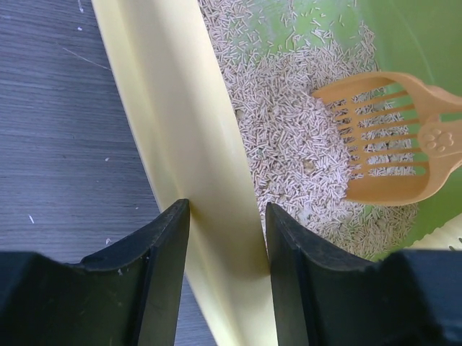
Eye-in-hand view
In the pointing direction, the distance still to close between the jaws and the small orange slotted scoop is 3.4 centimeters.
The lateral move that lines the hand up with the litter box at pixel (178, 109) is 1.7 centimeters to the left.
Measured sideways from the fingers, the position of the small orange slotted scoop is 11.9 centimeters to the right.
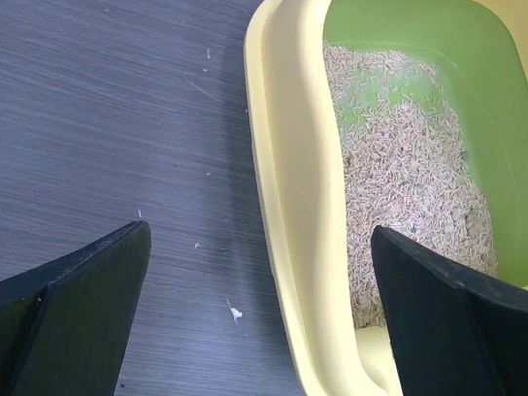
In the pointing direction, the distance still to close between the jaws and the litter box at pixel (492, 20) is 25.8 centimeters.
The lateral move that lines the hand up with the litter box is 21.1 centimeters to the right.
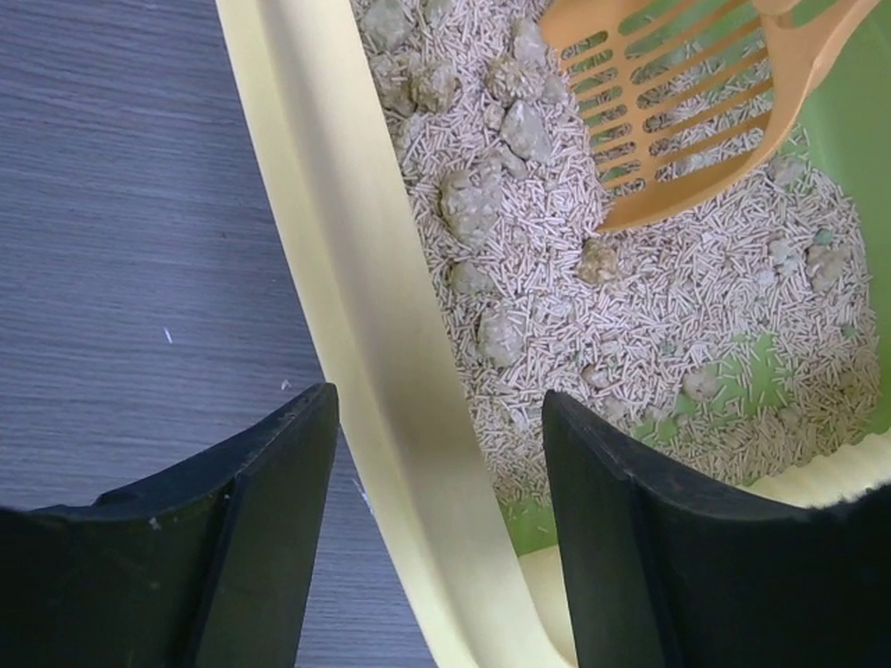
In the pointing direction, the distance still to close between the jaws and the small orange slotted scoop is 16.5 centimeters.
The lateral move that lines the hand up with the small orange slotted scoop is 7.7 centimeters to the right.
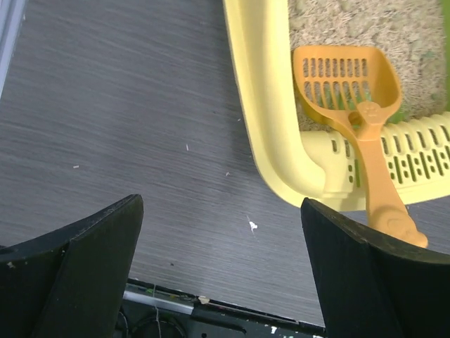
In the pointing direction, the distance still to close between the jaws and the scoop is 19.2 centimeters.
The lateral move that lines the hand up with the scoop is 14.1 centimeters to the right.
